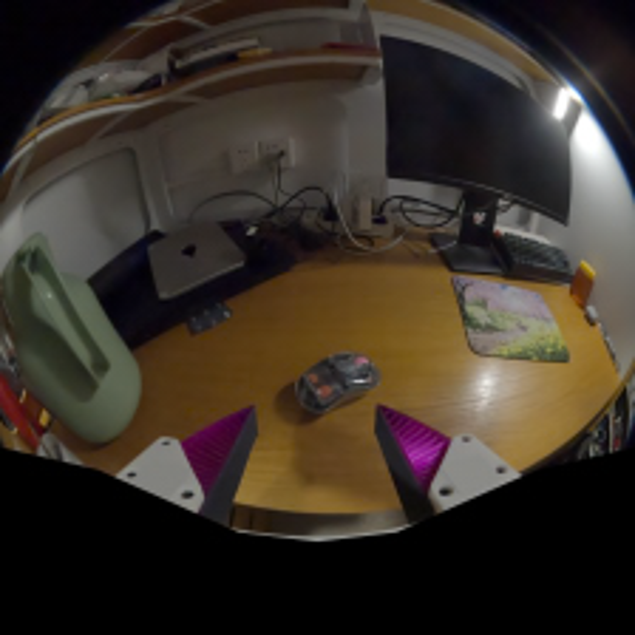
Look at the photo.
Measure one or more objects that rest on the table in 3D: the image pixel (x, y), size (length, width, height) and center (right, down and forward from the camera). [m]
- computer mouse: [335, 381]; [0.093, 0.051, 0.036]; [0.024, 0.075, 0.273] m

